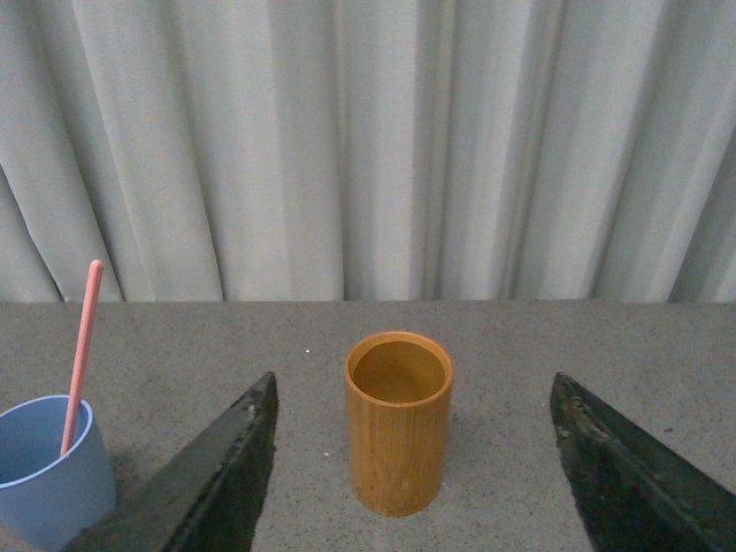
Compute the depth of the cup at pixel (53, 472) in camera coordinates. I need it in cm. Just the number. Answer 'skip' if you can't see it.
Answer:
29.1
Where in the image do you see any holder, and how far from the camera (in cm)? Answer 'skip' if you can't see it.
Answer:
(398, 421), 30.9 centimetres
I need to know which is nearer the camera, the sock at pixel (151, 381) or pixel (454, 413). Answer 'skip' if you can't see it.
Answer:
skip
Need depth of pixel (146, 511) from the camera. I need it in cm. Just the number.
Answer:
6.2
